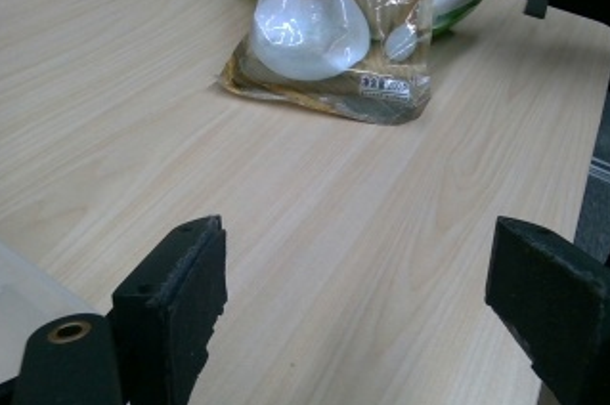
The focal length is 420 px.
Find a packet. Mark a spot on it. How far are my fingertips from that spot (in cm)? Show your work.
Where the fingertips would meet: pixel (356, 245), depth ≈ 11.4 cm
Packet: pixel (331, 52), depth ≈ 27.3 cm
Ahead = object depth - fingertip depth = 27.3 - 11.4 = 15.9 cm
Right of the fingertips ≈ -0.3 cm
Down from the fingertips ≈ -11.7 cm
Straight-line distance = sqrt(ahead^2 + right^2 + down^2) = sqrt(15.9^2 + (-0.3)^2 + (-11.7)^2) = 19.7 cm
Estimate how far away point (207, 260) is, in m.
0.088
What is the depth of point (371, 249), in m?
0.220
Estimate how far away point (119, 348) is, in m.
0.070
